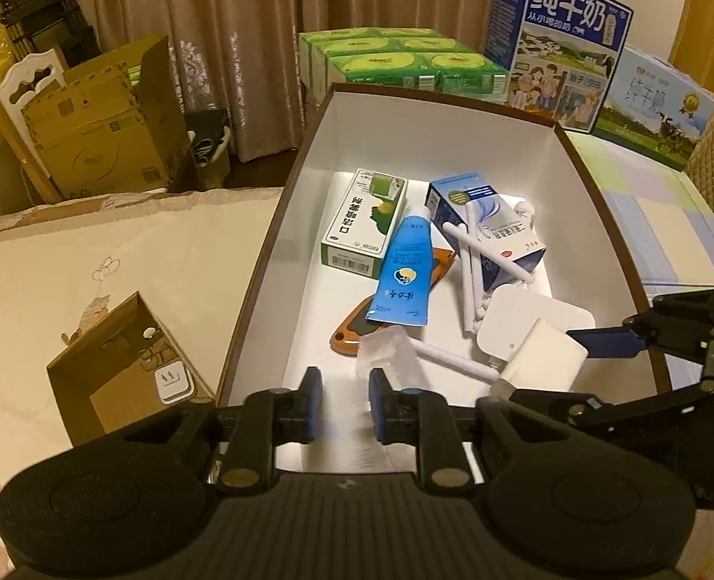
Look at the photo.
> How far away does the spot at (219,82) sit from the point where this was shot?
1.310 meters
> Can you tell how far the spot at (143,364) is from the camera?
0.542 meters
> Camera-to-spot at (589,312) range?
0.226 meters
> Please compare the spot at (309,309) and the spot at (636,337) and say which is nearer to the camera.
the spot at (636,337)
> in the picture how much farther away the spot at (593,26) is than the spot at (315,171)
0.057 meters
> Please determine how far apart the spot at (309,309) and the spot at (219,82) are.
1.483 meters
